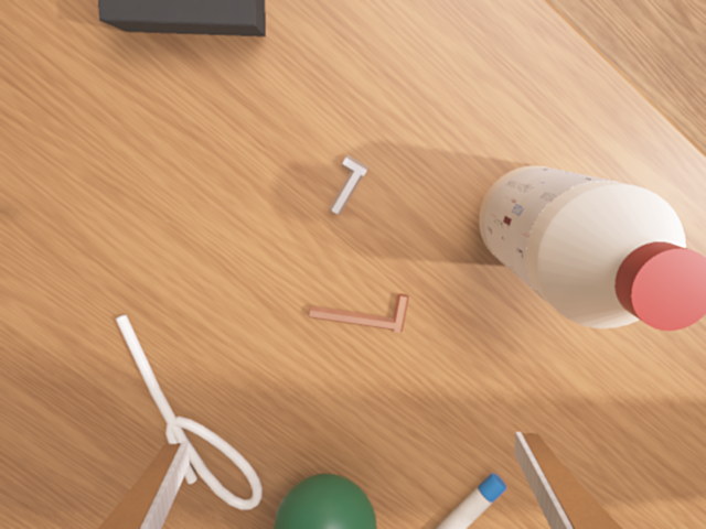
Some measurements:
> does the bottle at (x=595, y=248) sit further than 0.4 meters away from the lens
No.
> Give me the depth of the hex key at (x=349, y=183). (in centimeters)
34.1 centimeters.
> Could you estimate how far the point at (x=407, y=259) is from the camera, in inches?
14.1 inches.
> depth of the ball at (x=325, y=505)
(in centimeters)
34.5 centimeters.
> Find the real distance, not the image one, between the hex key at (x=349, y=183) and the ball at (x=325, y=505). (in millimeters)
195 millimeters.
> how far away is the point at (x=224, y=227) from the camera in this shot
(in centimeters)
35.3 centimeters.
